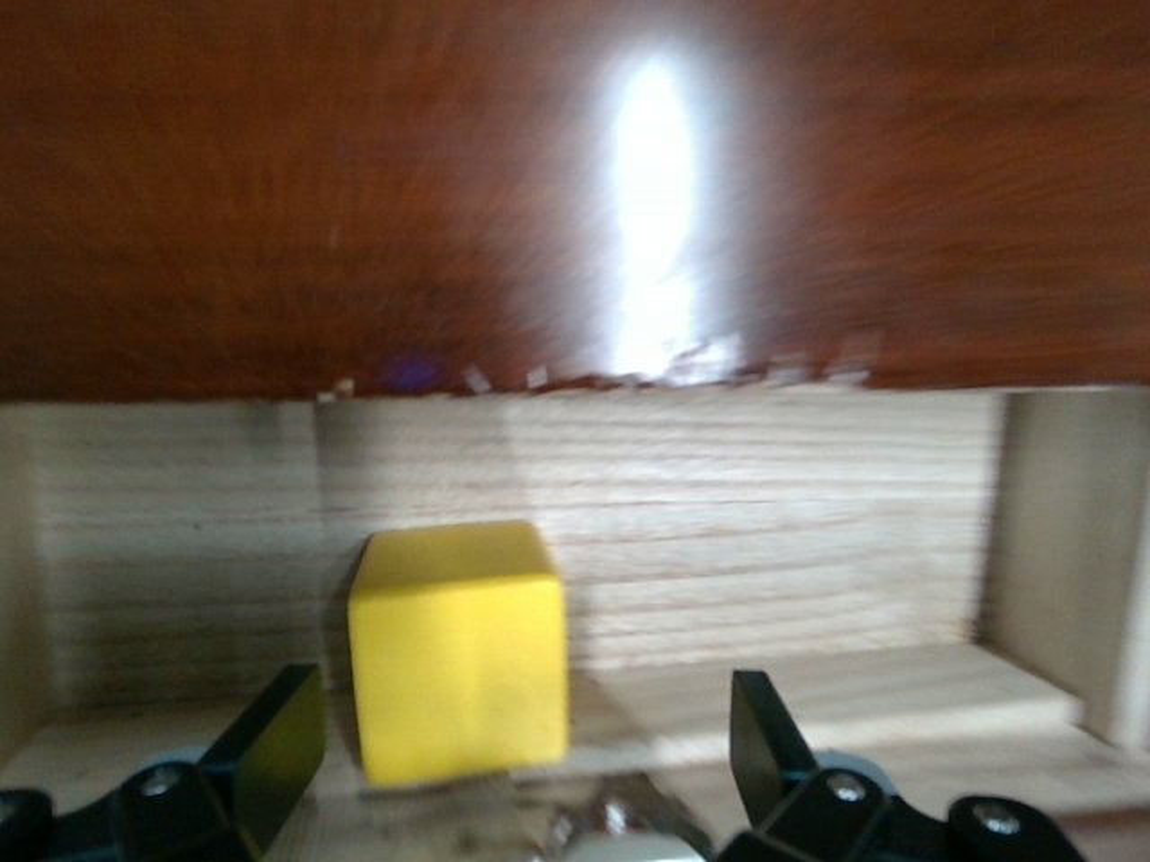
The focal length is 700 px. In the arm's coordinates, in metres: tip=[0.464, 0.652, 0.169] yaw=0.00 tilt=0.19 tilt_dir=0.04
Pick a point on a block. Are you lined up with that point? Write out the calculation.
Block: pixel (460, 647)
Spot straight below the gripper: (530, 675)
Offset right in the picture ≈ -0.017 m
Offset up in the picture ≈ 0.008 m
Picture right, in the arm's axes = (cos(yaw), sin(yaw)) = (cos(0.00), sin(0.00)) = (1.000, 0.000)
Picture up, in the arm's axes = (-sin(yaw), cos(yaw)) = (0.000, 1.000)
Move = offset right × picture right + offset up × picture up = -0.017 × (1.000, 0.000) + 0.008 × (0.000, 1.000) = (-0.017, 0.008) m
New position = tip + move = (0.464, 0.652) + (-0.017, 0.008) = (0.447, 0.660) m
Distance to move = √((-0.017)² + 0.008²) = 0.019 m
Lined up (within 0.02 m)? 0.019 < 0.02, so yes
